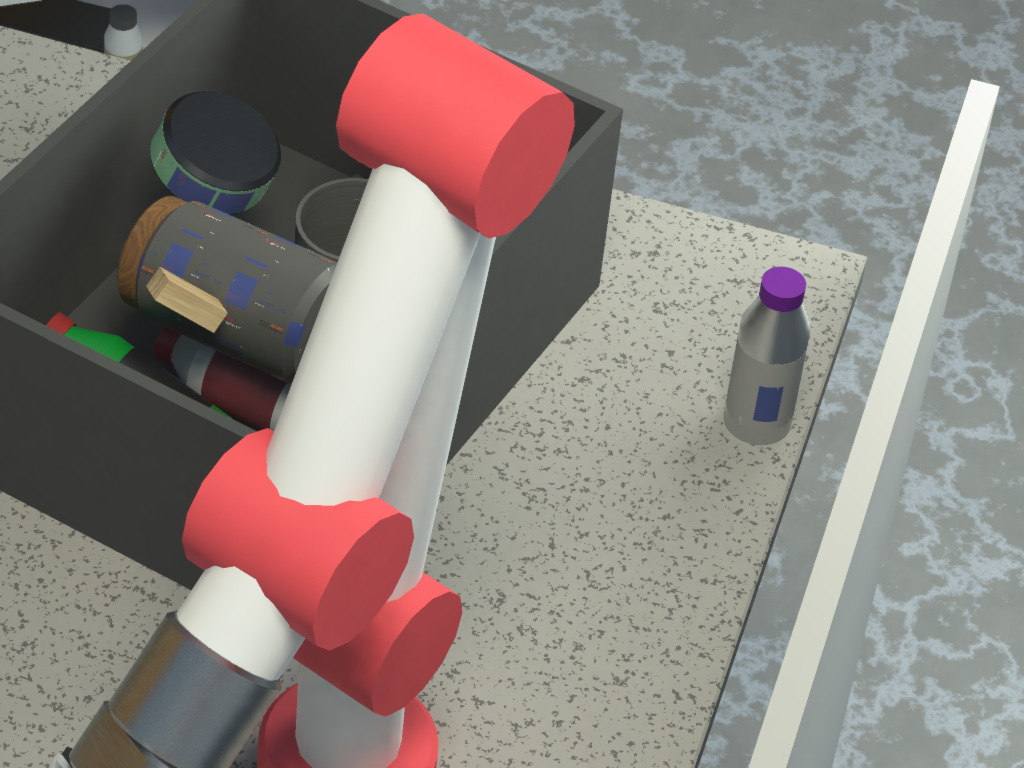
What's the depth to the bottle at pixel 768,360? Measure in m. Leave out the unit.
2.16
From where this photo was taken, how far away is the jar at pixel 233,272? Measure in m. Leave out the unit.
2.09
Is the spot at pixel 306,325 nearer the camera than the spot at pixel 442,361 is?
No
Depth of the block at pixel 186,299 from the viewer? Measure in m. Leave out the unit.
2.06
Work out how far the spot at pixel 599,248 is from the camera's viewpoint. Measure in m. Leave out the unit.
2.28
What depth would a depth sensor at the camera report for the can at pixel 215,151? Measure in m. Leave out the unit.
2.16
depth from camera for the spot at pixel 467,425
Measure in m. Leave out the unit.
2.19
